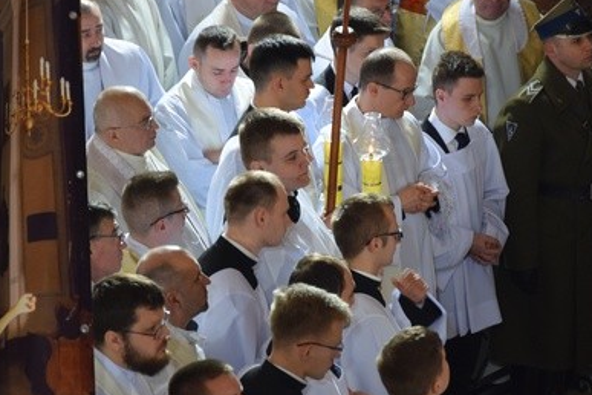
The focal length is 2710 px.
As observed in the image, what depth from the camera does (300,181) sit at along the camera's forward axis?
31.3ft

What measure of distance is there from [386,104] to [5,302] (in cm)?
581

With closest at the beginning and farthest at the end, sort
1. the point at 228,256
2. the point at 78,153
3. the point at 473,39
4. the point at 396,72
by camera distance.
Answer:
1. the point at 78,153
2. the point at 228,256
3. the point at 396,72
4. the point at 473,39

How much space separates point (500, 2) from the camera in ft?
42.3

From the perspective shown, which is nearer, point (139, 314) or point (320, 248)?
point (139, 314)

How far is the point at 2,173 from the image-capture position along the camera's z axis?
16.1ft

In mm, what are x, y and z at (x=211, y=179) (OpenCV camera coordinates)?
(-333, -70, 10729)

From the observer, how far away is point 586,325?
1209cm

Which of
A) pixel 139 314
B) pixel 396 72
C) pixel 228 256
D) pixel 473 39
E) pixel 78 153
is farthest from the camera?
pixel 473 39

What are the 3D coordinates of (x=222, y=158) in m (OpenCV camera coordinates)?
(-0.27, -0.15, 10.09)

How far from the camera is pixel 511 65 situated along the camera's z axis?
43.5 ft

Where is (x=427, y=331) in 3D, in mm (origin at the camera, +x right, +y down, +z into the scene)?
(369, 376, 7606)

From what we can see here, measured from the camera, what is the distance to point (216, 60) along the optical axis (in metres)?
10.9

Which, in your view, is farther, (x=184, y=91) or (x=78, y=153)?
(x=184, y=91)

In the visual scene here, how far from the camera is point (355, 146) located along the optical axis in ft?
35.4

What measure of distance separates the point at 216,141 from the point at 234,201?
97.2 inches

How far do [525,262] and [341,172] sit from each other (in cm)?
129

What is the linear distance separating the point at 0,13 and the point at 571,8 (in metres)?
6.98

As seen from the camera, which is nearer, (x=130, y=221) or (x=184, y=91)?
(x=130, y=221)

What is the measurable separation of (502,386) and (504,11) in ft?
5.91

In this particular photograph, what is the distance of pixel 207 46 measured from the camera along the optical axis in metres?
10.9

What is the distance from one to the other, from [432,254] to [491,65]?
215 centimetres

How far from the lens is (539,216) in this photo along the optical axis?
11786mm
